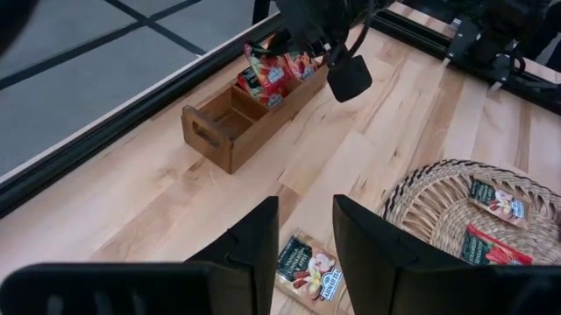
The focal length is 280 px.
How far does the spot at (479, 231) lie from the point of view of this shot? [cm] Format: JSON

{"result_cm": 33.3}

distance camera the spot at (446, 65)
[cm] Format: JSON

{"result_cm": 57.0}

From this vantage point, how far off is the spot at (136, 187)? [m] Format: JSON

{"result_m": 0.303}

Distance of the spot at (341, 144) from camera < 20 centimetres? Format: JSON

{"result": false}

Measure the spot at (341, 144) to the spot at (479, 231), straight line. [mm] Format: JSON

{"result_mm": 193}

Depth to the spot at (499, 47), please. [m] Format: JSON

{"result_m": 0.527}

